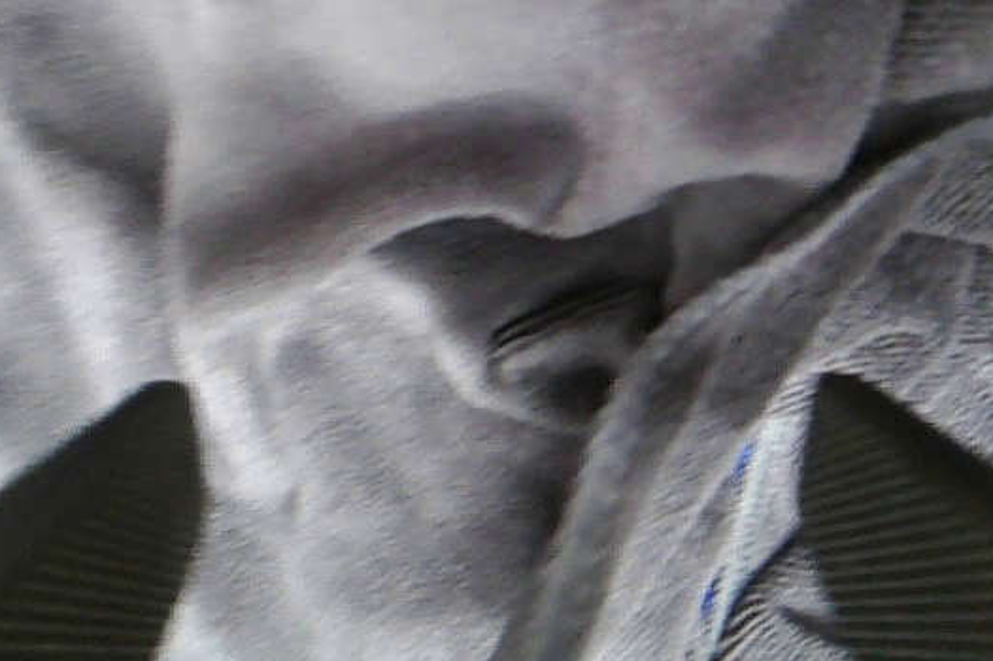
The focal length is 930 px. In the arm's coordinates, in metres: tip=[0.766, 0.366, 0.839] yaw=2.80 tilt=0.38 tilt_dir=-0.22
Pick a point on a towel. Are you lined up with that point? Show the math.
Towel: pixel (467, 72)
Going straight down, the gripper lands at: (596, 284)
Offset right in the image ~ -0.014 m
Offset up in the image ~ 0.042 m
Image right, in the arm's axes = (cos(yaw), sin(yaw)) = (cos(2.80), sin(2.80)) = (-0.942, 0.335)
Image up, in the arm's axes = (-sin(yaw), cos(yaw)) = (-0.335, -0.942)
Move = offset right * image right + offset up * image up = -0.014 * (-0.942, 0.335) + 0.042 * (-0.335, -0.942) = (-0.001, -0.044) m
Goal = tip + move = (0.766, 0.366) + (-0.001, -0.044) = (0.765, 0.322) m
Distance to move = sqrt((-0.001)**2 + (-0.044)**2) = 0.044 m
Lined up (within 0.02 m)? 0.044 >= 0.02, so no
